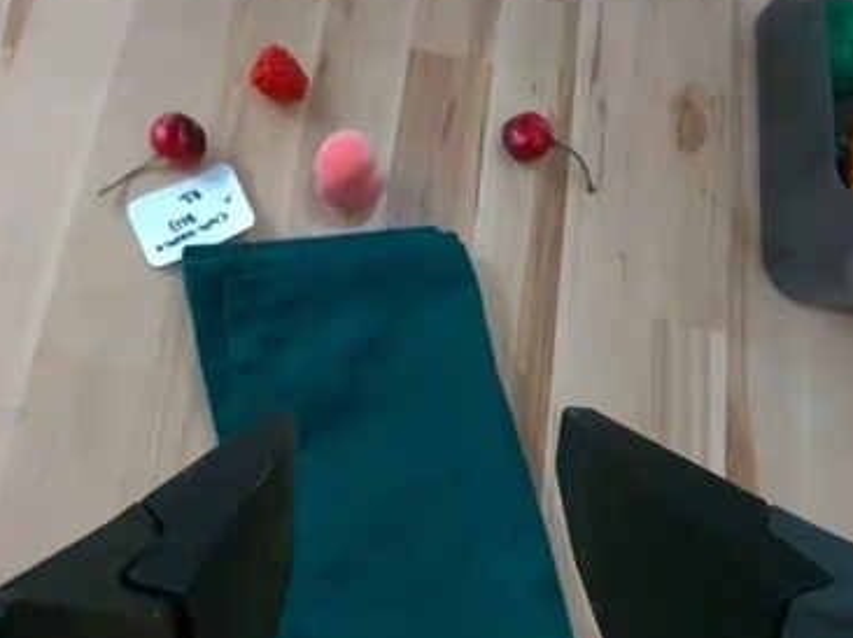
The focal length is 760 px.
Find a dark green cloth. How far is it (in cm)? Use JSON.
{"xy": [339, 324], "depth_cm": 32.5}
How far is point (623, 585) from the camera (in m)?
0.09
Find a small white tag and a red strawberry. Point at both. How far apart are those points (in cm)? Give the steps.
Small white tag: pixel (194, 213), depth ≈ 33.5 cm
Red strawberry: pixel (278, 75), depth ≈ 34.4 cm
Offset across the image ≈ 7.3 cm
Depth offset = 34.4 - 33.5 = 0.9 cm
Straight-line distance = √(offset across the image² + depth offset²) = √(7.3² + 0.9²) = 7.4 cm
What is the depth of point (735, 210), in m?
0.39
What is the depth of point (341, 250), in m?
0.34
